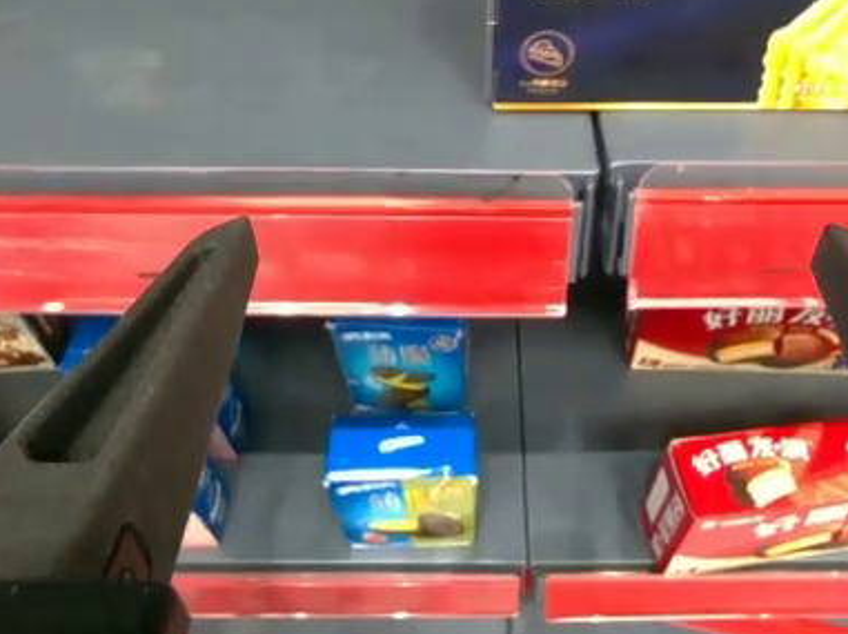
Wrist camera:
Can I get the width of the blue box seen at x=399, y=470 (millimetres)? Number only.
98
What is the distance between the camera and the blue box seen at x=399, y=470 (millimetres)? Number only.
474
